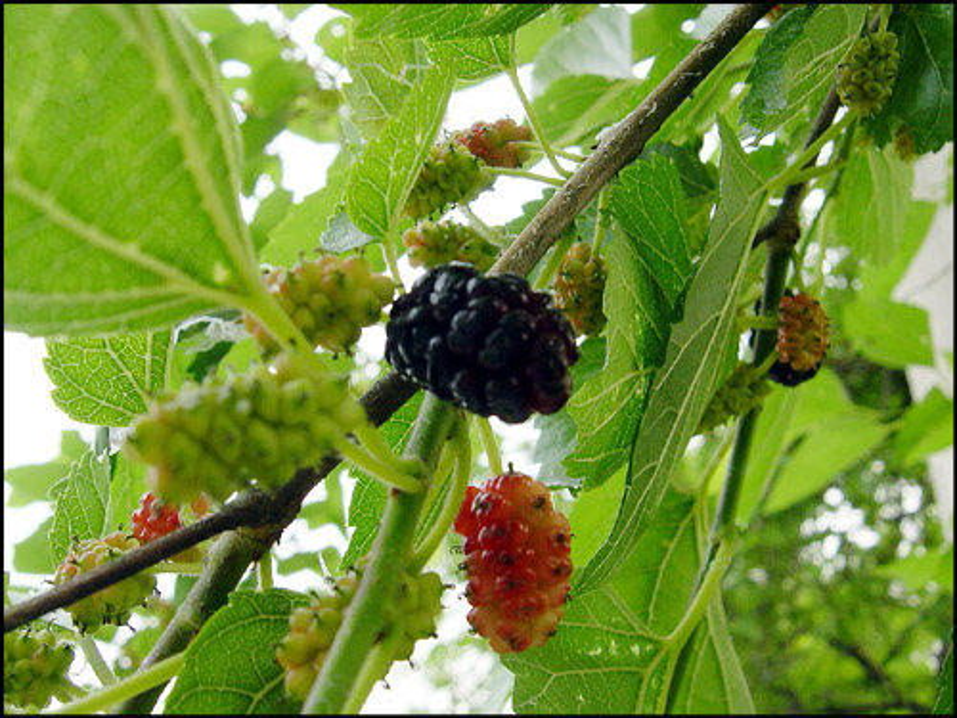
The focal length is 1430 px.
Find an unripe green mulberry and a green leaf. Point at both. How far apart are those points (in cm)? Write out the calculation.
Unripe green mulberry: pixel (242, 429), depth: about 13.9 cm
Green leaf: pixel (686, 360), depth: about 19.0 cm
Offset in the image plane: about 5.1 cm
Depth offset = 19.0 - 13.9 = 5.1 cm
Straight-line distance = sqrt(offset in the image plane^2 + depth offset^2) = sqrt(5.1^2 + 5.1^2) = 7.2 cm
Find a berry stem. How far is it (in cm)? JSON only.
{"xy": [450, 498], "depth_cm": 16.4}
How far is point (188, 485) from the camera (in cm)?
13.9
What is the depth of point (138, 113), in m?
0.137
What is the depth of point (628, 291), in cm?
19.2
